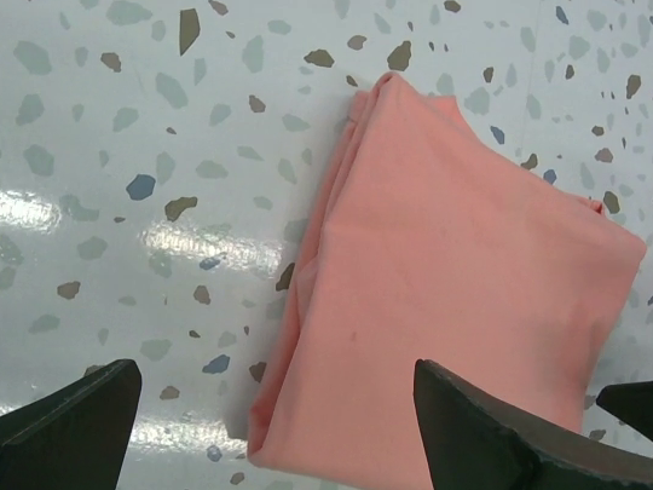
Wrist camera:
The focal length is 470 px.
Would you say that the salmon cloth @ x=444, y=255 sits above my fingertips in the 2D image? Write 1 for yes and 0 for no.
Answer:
1.
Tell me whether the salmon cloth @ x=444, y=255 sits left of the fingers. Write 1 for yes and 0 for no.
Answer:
0
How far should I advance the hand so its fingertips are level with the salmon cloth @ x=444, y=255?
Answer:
0.129 meters.
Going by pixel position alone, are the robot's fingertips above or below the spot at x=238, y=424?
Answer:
Above.
